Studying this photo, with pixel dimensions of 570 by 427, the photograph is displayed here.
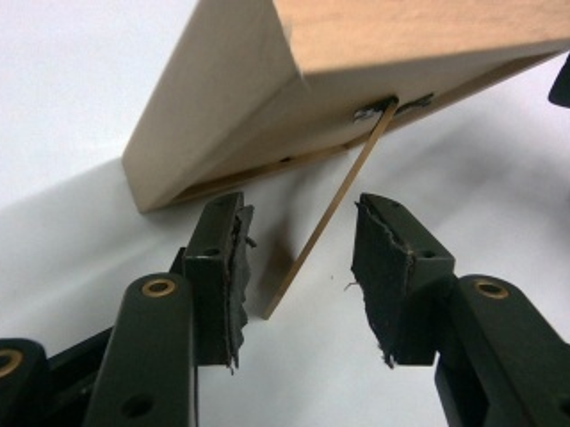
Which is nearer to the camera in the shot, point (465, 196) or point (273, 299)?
point (273, 299)

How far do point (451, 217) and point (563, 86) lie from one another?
0.344ft

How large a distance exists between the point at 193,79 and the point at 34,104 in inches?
4.82

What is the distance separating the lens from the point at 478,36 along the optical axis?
8.6cm

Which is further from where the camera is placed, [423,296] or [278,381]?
[278,381]

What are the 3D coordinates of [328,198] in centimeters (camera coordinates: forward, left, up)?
(19.6, -2.2, 0.8)

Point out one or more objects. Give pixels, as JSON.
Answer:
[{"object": "thin brass stay", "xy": [328, 214]}]

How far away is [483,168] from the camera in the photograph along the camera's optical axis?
25.7 centimetres

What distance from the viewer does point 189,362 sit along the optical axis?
5.3cm

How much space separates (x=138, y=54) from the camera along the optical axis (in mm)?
205

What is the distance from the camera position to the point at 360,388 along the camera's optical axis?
15.0 centimetres

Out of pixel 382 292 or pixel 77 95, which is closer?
pixel 382 292

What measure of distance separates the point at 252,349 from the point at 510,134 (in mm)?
256

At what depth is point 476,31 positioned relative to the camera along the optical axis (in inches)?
3.38

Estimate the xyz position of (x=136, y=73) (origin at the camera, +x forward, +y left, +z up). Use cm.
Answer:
(19.7, 7.7, 7.3)

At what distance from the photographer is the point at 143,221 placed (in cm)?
15.5

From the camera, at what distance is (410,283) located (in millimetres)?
77

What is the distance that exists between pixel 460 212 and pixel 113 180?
7.29 inches
